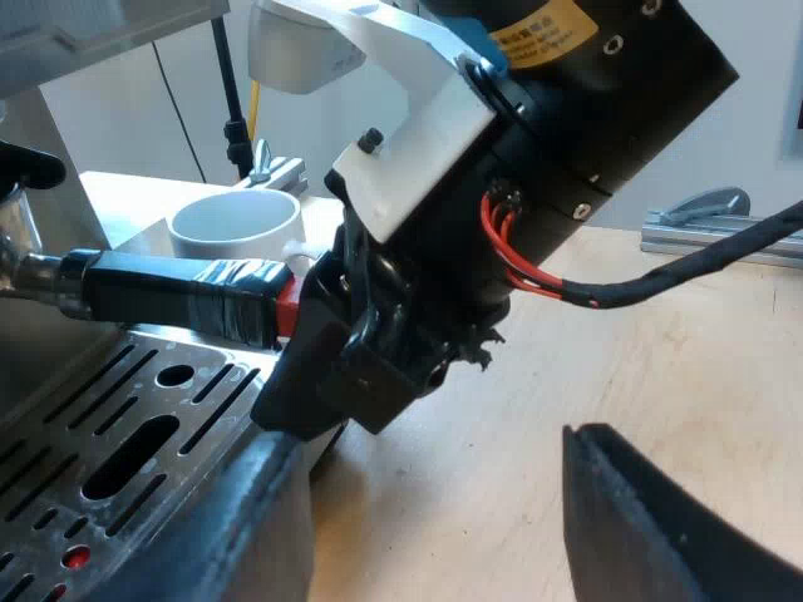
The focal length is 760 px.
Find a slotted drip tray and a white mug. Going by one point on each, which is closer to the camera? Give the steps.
Slotted drip tray: pixel (114, 440), depth ≈ 35.2 cm
White mug: pixel (239, 226), depth ≈ 50.7 cm
Compare the depths: 35.2 < 50.7
Closer to the camera: slotted drip tray
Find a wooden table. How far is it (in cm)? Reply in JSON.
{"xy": [653, 363], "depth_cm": 47.2}
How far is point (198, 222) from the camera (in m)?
0.49
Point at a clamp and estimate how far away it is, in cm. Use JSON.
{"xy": [715, 226], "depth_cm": 57.3}
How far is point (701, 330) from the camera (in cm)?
49.8
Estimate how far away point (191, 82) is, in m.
1.43
